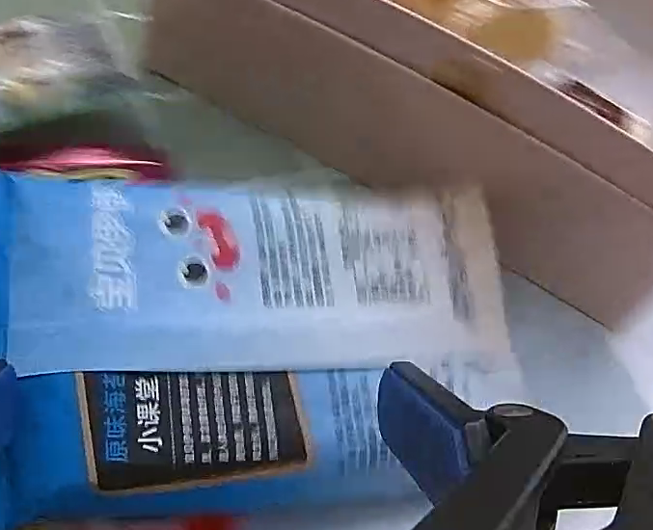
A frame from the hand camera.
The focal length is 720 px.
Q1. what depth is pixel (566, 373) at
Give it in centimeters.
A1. Estimated at 22.5 cm.

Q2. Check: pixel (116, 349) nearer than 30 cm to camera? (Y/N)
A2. Y.

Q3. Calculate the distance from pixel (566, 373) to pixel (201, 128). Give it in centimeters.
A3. It's about 14.8 cm.

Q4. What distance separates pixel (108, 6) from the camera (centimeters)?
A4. Close to 26.8 cm.

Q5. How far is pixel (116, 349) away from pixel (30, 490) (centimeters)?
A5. Just about 3.7 cm.

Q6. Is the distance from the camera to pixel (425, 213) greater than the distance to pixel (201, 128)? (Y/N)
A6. N.

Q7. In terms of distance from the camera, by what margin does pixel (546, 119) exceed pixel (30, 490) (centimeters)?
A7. Roughly 6.5 cm.

